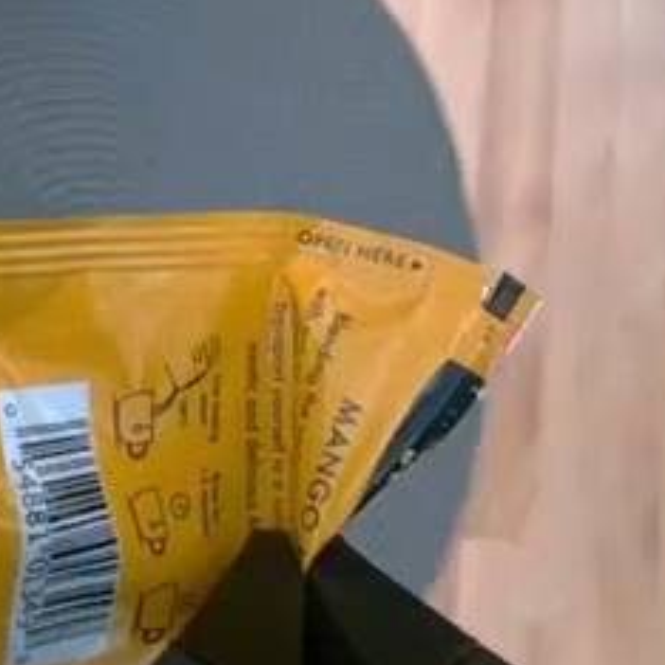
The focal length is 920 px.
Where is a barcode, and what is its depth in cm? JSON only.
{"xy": [66, 595], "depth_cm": 10.6}
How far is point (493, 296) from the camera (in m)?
0.11
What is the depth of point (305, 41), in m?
0.38
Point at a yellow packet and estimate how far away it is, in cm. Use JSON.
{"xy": [154, 373], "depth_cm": 10.7}
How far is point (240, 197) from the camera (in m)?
0.36
